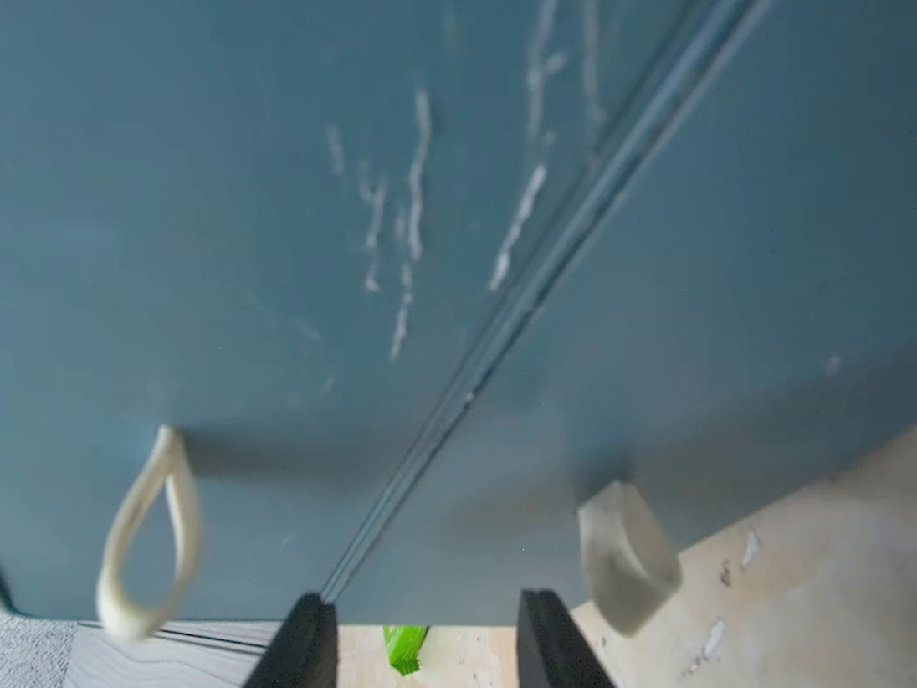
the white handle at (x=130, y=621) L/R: Left.
